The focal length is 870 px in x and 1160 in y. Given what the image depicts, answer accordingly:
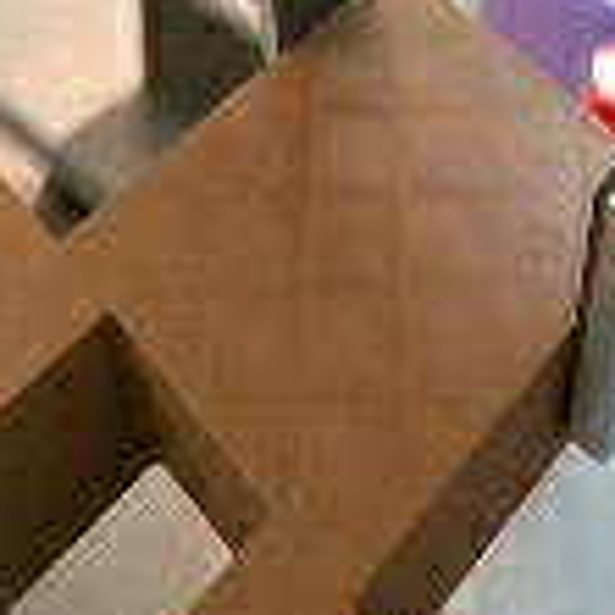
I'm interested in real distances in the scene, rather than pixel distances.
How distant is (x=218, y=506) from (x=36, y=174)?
0.817ft

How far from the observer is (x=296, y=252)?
13.4 cm

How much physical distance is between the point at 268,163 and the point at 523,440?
2.07 inches

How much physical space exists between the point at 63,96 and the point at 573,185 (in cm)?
29.4

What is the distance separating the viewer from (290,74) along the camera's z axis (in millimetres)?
152

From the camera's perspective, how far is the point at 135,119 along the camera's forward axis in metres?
0.37

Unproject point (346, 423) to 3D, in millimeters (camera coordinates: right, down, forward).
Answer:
(6, 12, 119)

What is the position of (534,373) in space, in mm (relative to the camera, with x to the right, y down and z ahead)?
(33, 7, 121)

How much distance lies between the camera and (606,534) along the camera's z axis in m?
0.27

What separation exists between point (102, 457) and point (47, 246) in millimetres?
26

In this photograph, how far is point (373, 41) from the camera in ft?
0.51

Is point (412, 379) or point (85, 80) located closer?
point (412, 379)

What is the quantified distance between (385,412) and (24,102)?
303 millimetres

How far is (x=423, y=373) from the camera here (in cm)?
12.2

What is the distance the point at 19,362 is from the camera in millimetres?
128

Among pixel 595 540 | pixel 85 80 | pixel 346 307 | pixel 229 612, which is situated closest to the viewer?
pixel 229 612

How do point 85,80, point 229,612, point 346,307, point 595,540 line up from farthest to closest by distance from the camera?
point 85,80 > point 595,540 > point 346,307 > point 229,612

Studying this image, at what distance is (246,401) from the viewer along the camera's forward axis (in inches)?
4.81

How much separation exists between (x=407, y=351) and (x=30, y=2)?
0.35 metres

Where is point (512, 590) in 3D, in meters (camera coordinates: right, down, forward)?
(0.063, 0.065, 0.257)

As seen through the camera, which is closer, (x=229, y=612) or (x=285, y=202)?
(x=229, y=612)

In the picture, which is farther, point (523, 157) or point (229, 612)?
point (523, 157)

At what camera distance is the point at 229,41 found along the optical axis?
13.58 inches
